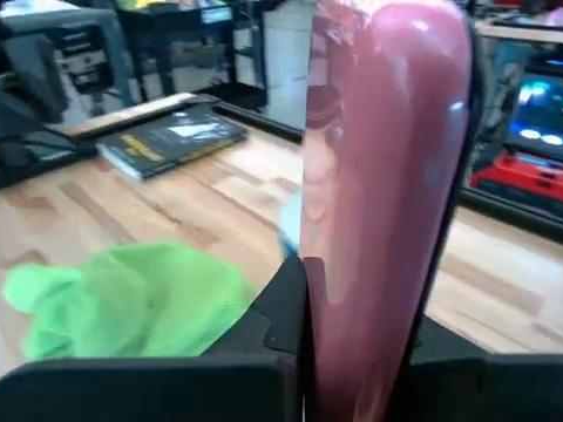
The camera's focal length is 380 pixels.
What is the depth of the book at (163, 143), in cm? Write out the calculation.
Physical size ≈ 21.8 cm
Edge pixels: (111, 163), (227, 120)
Size in the image = √((227 - 111)² + (163 - 120)²) = 124 px
Depth = focal length × physical size / size in the image = 380 × 21.8 / 124 = 66.8 cm
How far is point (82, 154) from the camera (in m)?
0.644
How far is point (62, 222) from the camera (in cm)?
49.2
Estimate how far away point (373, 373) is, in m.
0.061
